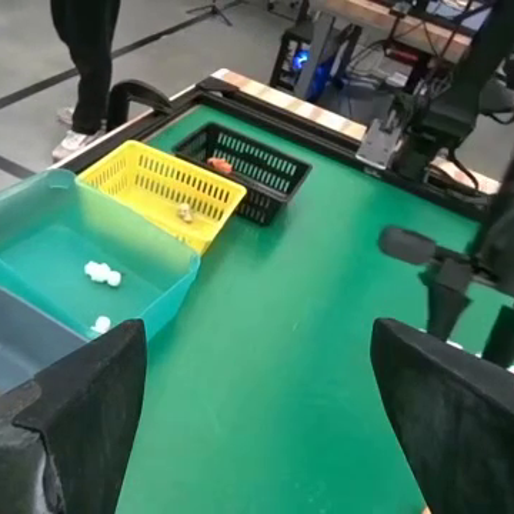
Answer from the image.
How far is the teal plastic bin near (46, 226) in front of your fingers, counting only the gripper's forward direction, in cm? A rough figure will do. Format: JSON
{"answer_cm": 37}
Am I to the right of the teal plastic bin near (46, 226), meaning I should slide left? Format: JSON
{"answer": true}
